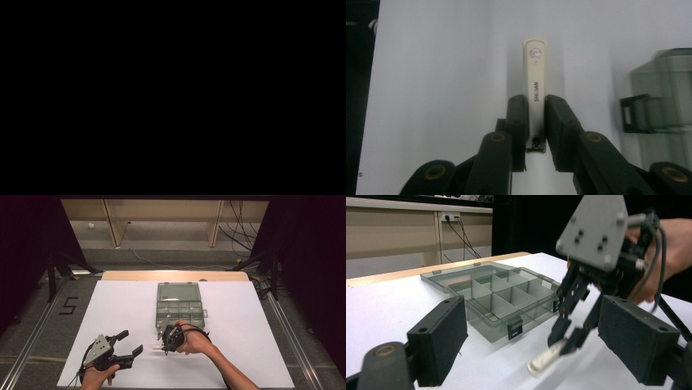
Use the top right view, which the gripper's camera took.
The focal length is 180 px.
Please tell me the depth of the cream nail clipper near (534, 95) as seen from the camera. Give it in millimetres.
Around 87 millimetres.
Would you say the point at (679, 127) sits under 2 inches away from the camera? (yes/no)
No.
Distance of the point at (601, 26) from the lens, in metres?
Around 0.152 metres.
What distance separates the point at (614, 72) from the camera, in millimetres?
Around 146 millimetres.
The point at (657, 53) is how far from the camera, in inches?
Around 5.9 inches.
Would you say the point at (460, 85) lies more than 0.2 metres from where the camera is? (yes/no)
No.
